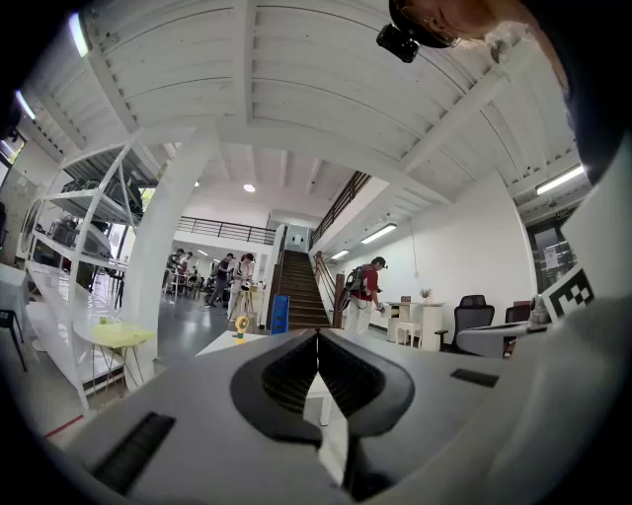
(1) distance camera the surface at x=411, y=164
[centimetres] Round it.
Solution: ~154 centimetres
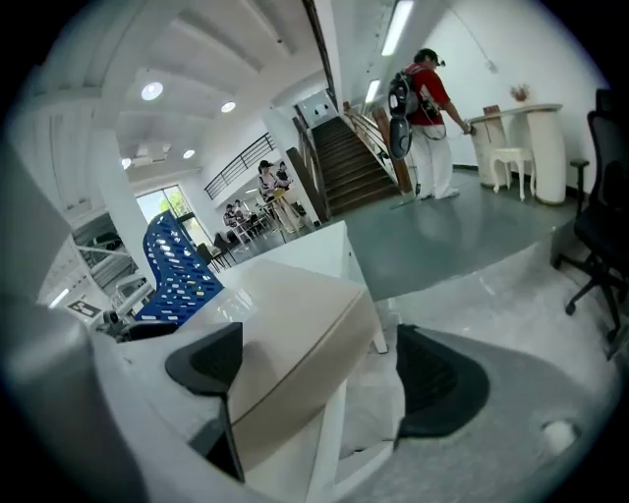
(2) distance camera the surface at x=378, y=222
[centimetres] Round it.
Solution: ~165 centimetres
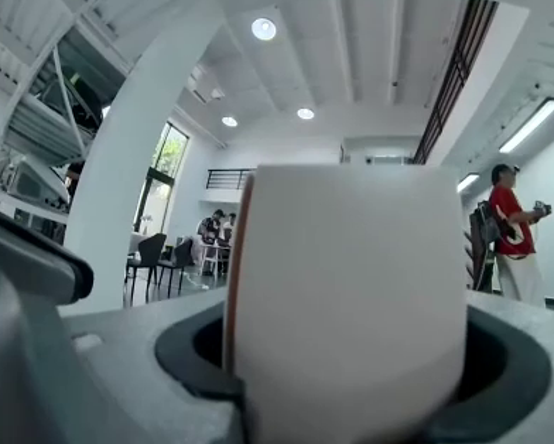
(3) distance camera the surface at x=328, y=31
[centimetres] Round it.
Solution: ~419 centimetres
